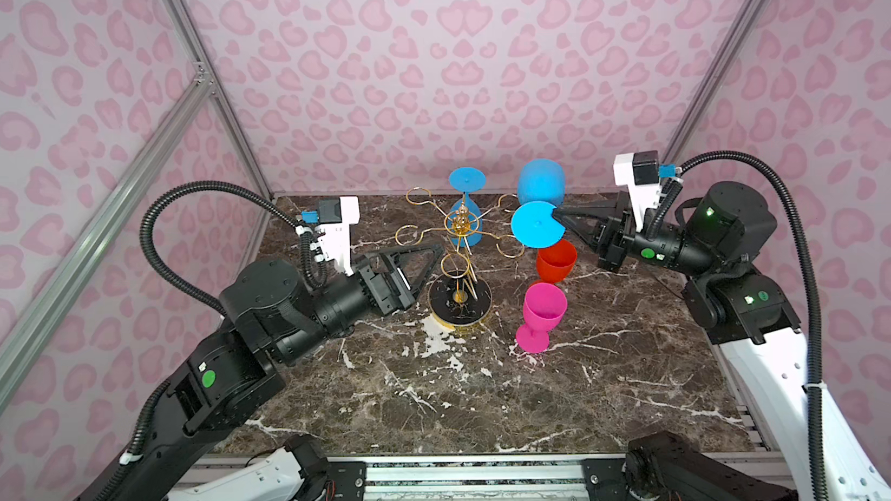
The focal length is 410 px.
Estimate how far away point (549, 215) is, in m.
0.56
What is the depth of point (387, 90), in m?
1.01
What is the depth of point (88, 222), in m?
0.65
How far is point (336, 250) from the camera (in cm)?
45.7
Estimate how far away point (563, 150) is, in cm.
115.9
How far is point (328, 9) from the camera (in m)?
0.87
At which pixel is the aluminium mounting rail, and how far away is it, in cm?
(453, 481), 76.2 cm
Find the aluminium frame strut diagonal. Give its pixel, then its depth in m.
(34, 324), 0.532 m
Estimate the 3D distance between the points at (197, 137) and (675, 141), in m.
1.22
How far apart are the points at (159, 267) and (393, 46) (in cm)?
73.0
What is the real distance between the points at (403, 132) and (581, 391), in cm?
77.1
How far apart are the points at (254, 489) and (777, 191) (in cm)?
76.8
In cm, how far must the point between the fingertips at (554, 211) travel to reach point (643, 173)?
12.6
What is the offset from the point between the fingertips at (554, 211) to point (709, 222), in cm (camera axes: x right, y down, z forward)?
13.7, 1.7, -11.7
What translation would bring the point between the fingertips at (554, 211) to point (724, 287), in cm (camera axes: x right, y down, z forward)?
15.4, 8.9, -11.4
